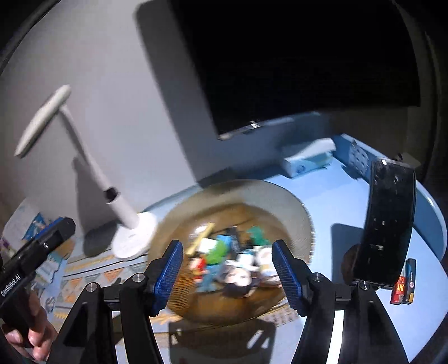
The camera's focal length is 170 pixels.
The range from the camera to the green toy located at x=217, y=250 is 27.1cm.
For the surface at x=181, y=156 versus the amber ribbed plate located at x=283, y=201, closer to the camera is the amber ribbed plate located at x=283, y=201.
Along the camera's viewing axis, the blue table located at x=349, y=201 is 30.2cm out.
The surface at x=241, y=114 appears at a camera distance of 28.4cm.
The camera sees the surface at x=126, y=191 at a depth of 43.9cm.
